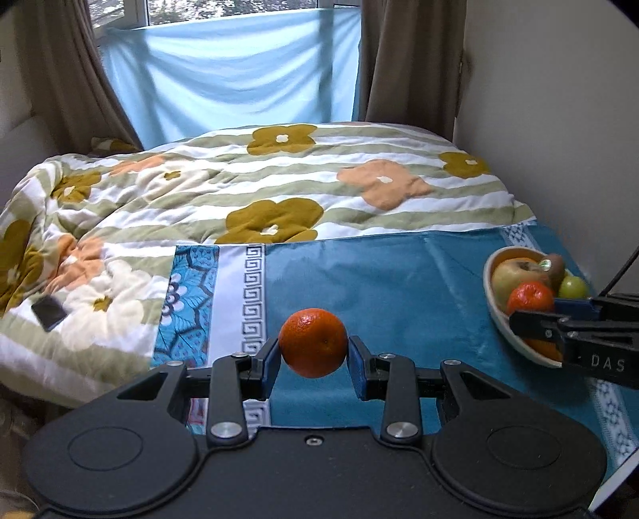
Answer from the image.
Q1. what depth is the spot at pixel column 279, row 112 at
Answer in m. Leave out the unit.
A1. 1.393

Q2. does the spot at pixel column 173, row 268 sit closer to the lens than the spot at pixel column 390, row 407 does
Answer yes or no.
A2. no

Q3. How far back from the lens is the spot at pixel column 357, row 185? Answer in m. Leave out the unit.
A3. 0.859

